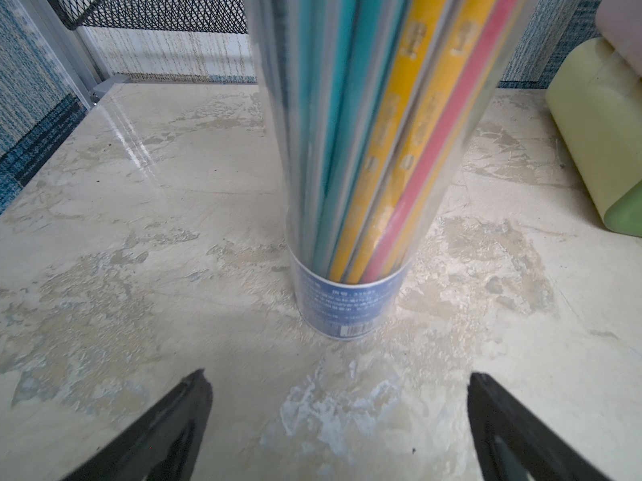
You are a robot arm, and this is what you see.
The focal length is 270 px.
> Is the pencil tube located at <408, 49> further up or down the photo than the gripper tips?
The pencil tube located at <408, 49> is further up in the photo.
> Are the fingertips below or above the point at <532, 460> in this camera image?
The fingertips appear above the point at <532, 460> in the camera image.
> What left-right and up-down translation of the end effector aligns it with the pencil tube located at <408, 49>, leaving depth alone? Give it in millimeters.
Needs 13 mm to the right and 94 mm up to point at the pencil tube located at <408, 49>.
